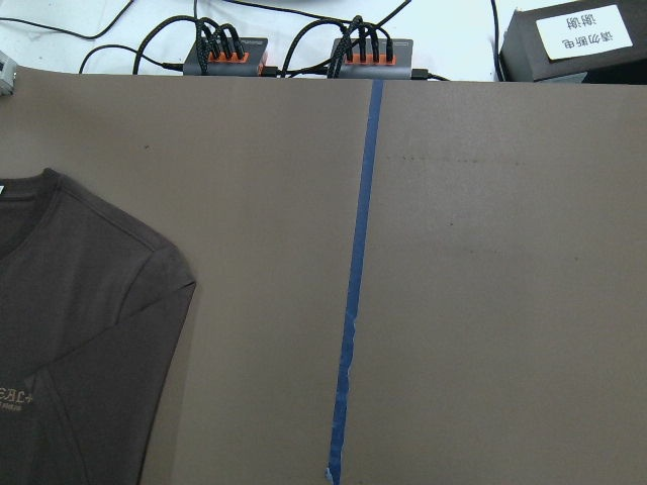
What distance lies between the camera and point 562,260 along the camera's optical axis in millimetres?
374

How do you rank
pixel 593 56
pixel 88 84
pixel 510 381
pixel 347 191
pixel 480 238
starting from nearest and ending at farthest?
pixel 510 381 < pixel 480 238 < pixel 347 191 < pixel 593 56 < pixel 88 84

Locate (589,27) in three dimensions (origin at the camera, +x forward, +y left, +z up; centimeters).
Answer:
(45.9, -26.1, 21.0)

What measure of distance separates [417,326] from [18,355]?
0.351m

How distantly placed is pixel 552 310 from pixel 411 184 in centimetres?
15.2

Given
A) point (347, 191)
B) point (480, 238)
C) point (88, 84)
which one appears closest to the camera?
point (480, 238)

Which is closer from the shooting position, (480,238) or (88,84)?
(480,238)

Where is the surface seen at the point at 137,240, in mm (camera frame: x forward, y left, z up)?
(429, 171, 0)

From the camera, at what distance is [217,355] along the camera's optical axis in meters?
0.392

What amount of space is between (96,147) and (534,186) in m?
0.409

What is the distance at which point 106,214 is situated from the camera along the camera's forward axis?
44.0cm

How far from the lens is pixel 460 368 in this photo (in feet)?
1.193

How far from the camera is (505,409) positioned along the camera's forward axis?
0.352m

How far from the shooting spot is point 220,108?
453mm

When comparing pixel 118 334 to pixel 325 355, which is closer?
pixel 325 355

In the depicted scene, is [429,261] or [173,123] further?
[173,123]

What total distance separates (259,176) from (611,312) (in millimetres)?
311

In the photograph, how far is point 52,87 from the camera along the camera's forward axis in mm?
486

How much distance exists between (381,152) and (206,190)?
0.539 ft

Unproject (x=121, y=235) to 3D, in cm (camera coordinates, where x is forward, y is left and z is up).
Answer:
(43.2, 18.8, 0.5)

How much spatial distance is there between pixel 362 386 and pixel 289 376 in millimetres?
59

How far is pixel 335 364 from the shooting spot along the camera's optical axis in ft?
1.237

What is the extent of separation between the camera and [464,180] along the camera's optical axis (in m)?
0.402
